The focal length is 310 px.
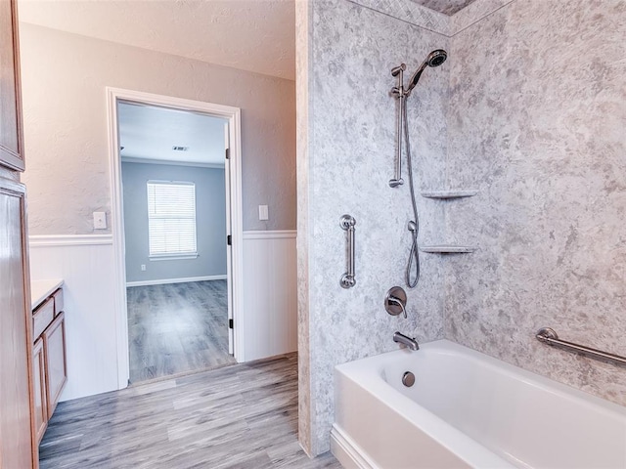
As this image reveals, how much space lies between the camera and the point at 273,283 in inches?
110

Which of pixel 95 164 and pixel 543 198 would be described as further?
pixel 95 164

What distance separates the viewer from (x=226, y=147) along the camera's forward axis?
2705mm

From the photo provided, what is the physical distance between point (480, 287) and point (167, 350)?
2.72 meters

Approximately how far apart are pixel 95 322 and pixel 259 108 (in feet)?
6.77

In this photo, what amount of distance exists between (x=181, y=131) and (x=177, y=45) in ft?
6.43

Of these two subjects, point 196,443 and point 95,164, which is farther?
point 95,164

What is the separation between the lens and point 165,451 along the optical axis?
5.43ft

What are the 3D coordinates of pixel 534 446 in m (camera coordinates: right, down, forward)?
(0.97, 0.93, 1.38)

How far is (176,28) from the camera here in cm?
203

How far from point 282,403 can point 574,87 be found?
7.67 feet

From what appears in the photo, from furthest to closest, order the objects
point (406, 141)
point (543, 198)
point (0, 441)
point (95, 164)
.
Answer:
point (95, 164)
point (406, 141)
point (543, 198)
point (0, 441)

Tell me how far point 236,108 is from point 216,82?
0.79 ft

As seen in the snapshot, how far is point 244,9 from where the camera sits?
73.3 inches

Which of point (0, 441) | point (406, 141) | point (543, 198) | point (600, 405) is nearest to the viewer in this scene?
point (0, 441)

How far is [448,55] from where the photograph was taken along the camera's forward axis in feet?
6.23

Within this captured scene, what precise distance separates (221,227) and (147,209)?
55.5 inches

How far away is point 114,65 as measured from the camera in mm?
2178

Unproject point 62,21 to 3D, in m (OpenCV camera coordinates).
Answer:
(-1.56, -1.32, 1.96)

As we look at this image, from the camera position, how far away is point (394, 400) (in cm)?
130

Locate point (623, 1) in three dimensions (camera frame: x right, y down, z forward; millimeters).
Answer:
(1191, -895, 1206)

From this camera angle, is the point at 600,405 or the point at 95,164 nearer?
the point at 600,405

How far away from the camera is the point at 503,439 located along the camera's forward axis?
148 cm
